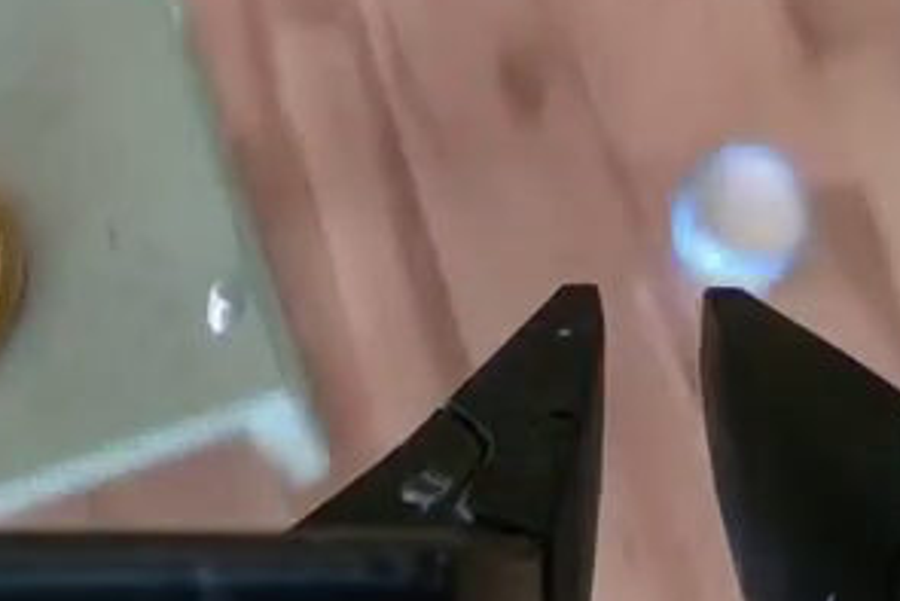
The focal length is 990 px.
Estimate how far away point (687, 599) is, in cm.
39.6
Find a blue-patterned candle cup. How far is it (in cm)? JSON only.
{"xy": [739, 215], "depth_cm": 44.5}
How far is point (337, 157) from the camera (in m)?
0.45
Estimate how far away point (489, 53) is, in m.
0.49
